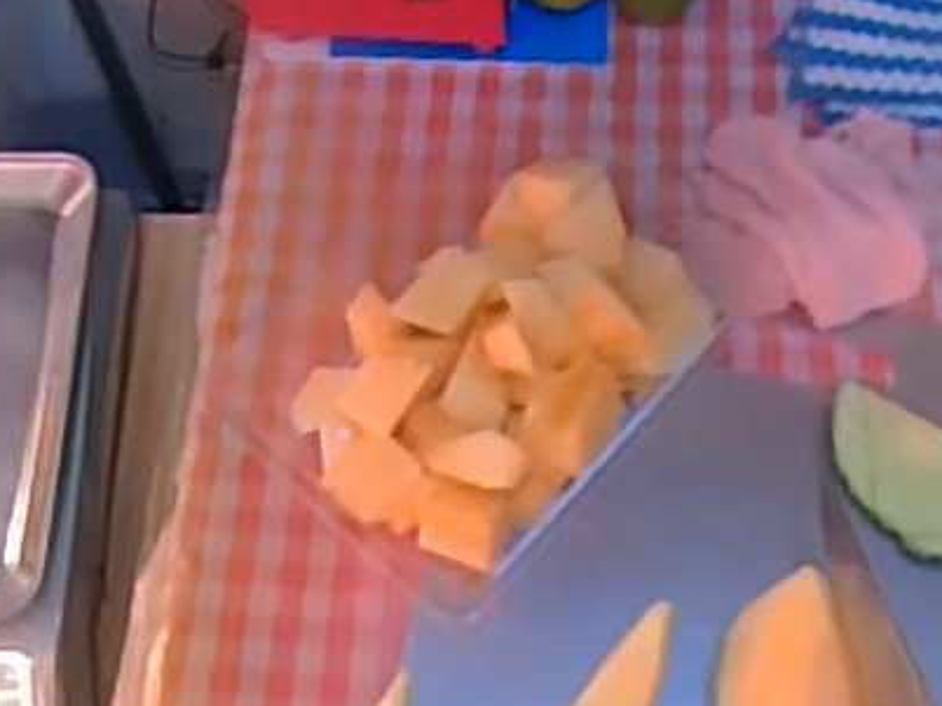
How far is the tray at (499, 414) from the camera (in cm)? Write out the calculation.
Edges: (614, 185), (311, 506)
Real span ≈ 18.4 cm
Span in the image = sqrt((614 - 311)^2 + (506 - 185)^2) = 441 px
Focal length ≈ 1560 px
Depth = focal length * real span / span in the image = 1560 * 18.4 / 441 = 65.1 cm
